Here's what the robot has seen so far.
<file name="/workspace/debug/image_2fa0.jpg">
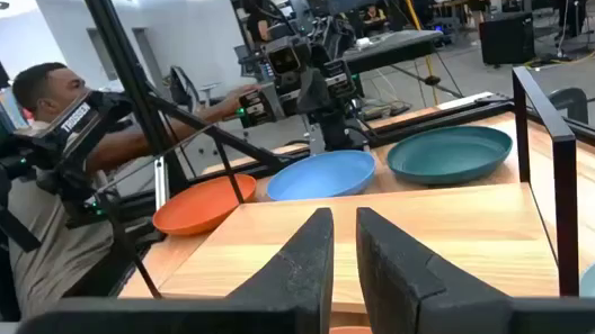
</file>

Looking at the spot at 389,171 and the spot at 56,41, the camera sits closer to the spot at 389,171.
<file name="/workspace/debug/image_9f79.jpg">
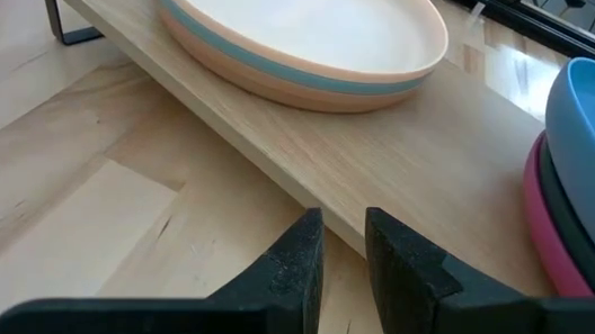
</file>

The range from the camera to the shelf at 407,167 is 19.7cm.
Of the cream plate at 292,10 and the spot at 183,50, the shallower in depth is the spot at 183,50.
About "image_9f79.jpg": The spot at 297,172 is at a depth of 17.1cm.
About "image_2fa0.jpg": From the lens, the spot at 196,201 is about 71.2cm away.
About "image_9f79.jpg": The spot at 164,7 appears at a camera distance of 18.9cm.
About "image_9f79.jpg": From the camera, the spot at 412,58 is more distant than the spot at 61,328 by 19.4cm.
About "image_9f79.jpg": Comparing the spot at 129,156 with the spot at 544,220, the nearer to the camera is the spot at 544,220.
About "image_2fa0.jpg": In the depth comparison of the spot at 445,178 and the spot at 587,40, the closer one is the spot at 445,178.
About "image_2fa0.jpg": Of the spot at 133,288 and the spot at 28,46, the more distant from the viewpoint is the spot at 28,46.
